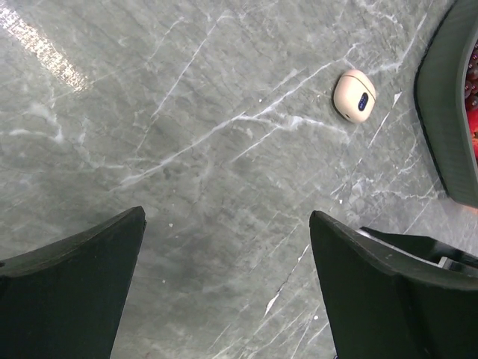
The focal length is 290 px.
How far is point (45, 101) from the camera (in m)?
0.161
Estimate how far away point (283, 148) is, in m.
0.273
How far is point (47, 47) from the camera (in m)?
0.158
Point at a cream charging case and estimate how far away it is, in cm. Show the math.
Location: (354, 95)
Opposite edges: (344, 116), (365, 76)
Span in pixels = √((365 - 344)² + (116 - 76)²) = 45 px
Actual span ≈ 4.4 cm
Depth = focal length · actual span / span in pixels = 290 · 4.4 / 45 = 28.4 cm
